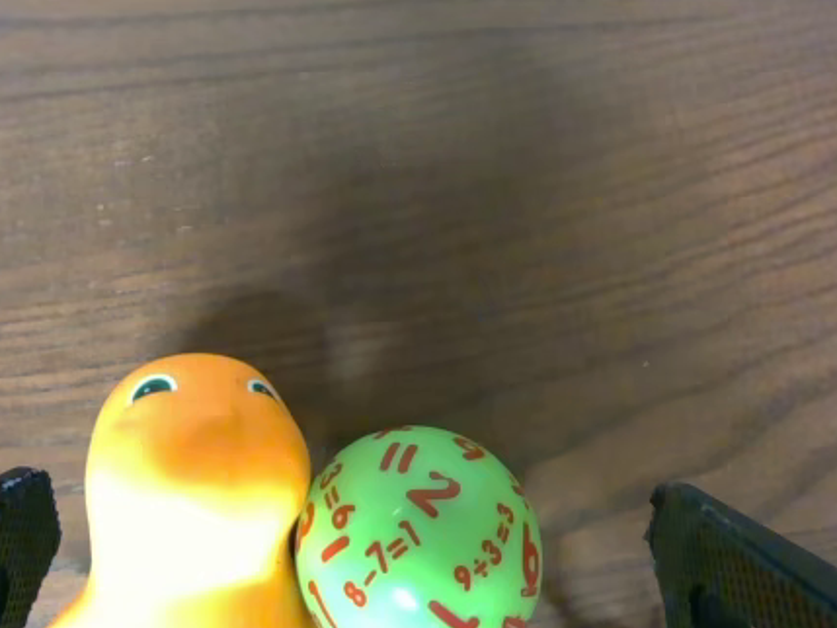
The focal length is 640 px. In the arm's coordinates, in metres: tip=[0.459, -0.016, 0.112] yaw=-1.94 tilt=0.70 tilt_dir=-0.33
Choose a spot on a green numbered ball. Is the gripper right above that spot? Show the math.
Green numbered ball: at (420, 562)
Going straight down, the gripper lands at: (355, 505)
Gap right in the picture ~ 0.014 m
Gap up in the picture ~ -0.012 m
Picture right, in the arm's axes = (cos(yaw), sin(yaw)) = (cos(-1.94), sin(-1.94)) = (-0.361, -0.933)
Picture up, in the arm's axes = (-sin(yaw), cos(yaw)) = (0.933, -0.361)
Move = gap right * picture right + gap up * picture up = 0.014 * (-0.361, -0.933) + (-0.012) * (0.933, -0.361) = (-0.016, -0.009) m
New position = tip + move = (0.459, -0.016) + (-0.016, -0.009) = (0.443, -0.025) m
Length of the move = sqrt((-0.016)**2 + (-0.009)**2) = 0.018 m
Lined up (within 0.02 m)? 0.018 < 0.02, so yes
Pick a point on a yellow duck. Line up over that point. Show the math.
Yellow duck: at (199, 457)
Going straight down, the gripper lands at: (355, 505)
Gap right in the picture ~ -0.038 m
Gap up in the picture ~ 0.011 m
Picture right, in the arm's axes = (cos(yaw), sin(yaw)) = (cos(-1.94), sin(-1.94)) = (-0.361, -0.933)
Picture up, in the arm's axes = (-sin(yaw), cos(yaw)) = (0.933, -0.361)
Move = gap right * picture right + gap up * picture up = -0.038 * (-0.361, -0.933) + 0.011 * (0.933, -0.361) = (0.024, 0.031) m
New position = tip + move = (0.459, -0.016) + (0.024, 0.031) = (0.483, 0.015) m
Length of the move = sqrt(0.024**2 + 0.031**2) = 0.039 m
Lined up before moving (within 0.02 m)? 0.039 >= 0.02, so no
